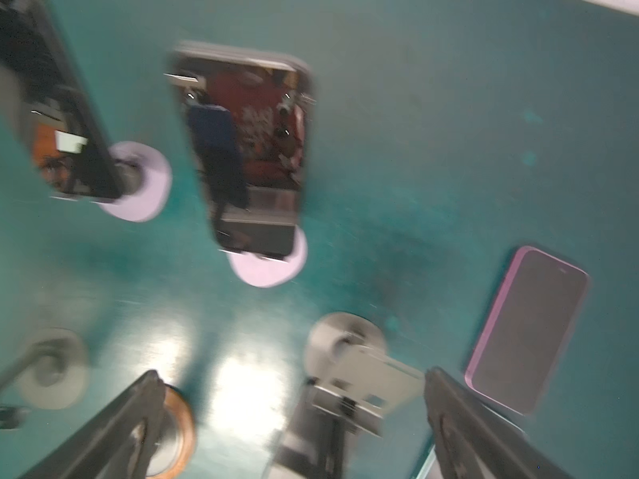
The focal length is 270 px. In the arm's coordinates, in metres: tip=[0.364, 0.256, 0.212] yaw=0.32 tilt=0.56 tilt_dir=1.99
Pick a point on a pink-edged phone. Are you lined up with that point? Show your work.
Pink-edged phone: pixel (530, 323)
Where the gripper would land: (294, 306)
Gap right in the image ~ 0.243 m
Gap up in the image ~ -0.011 m
Image right, in the arm's axes = (cos(yaw), sin(yaw)) = (cos(0.32), sin(0.32)) = (0.949, 0.315)
Image up, in the arm's axes = (-sin(yaw), cos(yaw)) = (-0.315, 0.949)
Move = gap right * image right + gap up * image up = 0.243 * (0.949, 0.315) + (-0.011) * (-0.315, 0.949) = (0.234, 0.066) m
New position = tip + move = (0.364, 0.256) + (0.234, 0.066) = (0.598, 0.322) m
Length of the move = sqrt(0.234**2 + 0.066**2) = 0.243 m
Lined up (within 0.02 m)? 0.243 >= 0.02, so no
